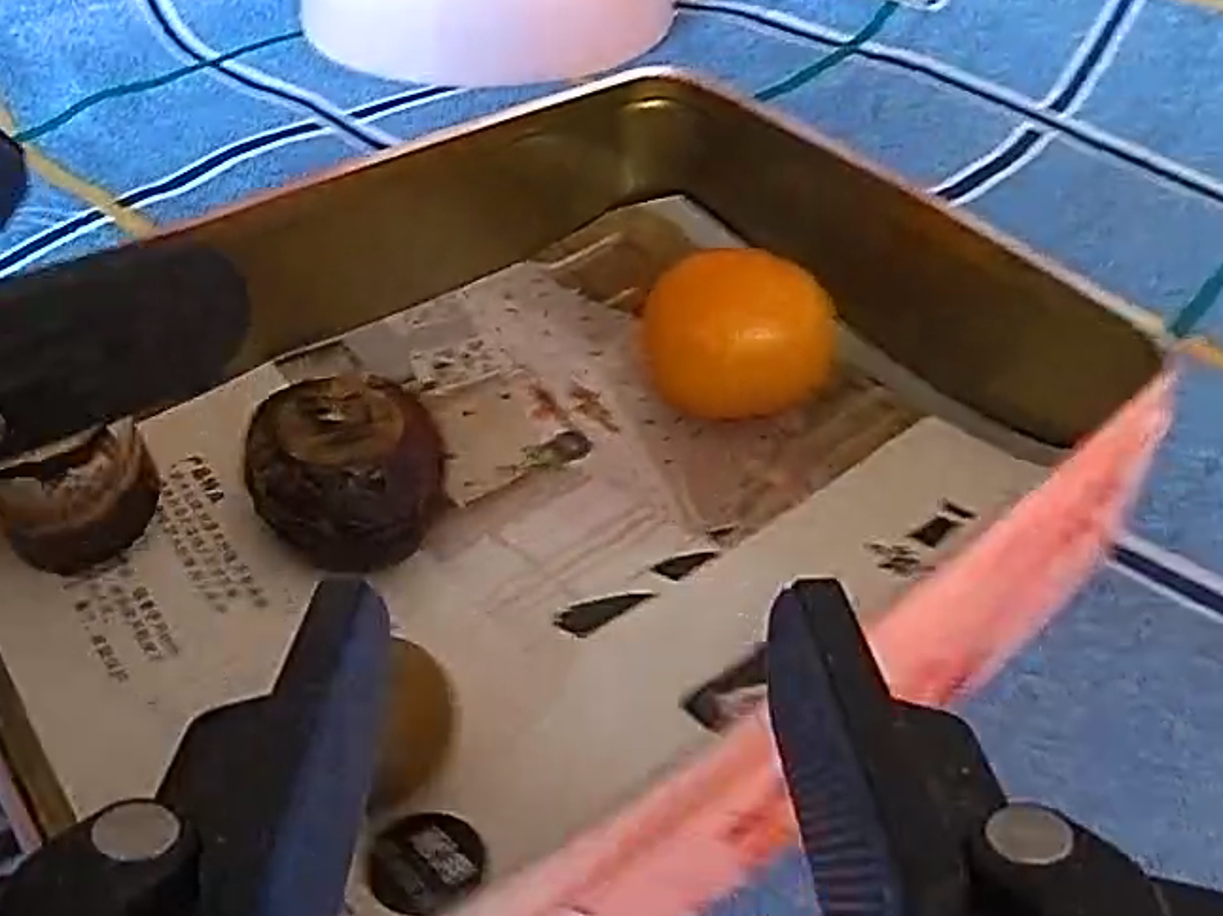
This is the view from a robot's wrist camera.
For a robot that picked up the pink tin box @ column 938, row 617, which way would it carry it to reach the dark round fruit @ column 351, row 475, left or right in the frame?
left
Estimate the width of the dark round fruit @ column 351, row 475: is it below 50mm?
yep
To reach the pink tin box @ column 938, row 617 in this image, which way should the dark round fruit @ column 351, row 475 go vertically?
down
